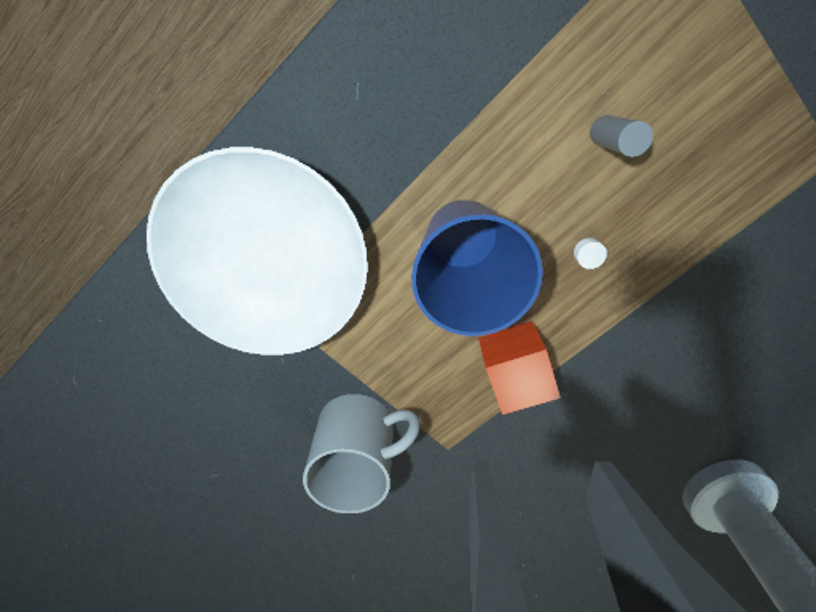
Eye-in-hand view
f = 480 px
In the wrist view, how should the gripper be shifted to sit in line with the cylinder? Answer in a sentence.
The move is 10.1 centimetres right and 7.0 centimetres up.

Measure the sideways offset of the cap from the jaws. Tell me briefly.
11.1 centimetres right, approximately.

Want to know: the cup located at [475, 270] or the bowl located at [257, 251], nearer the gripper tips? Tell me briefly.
Looks like the cup.

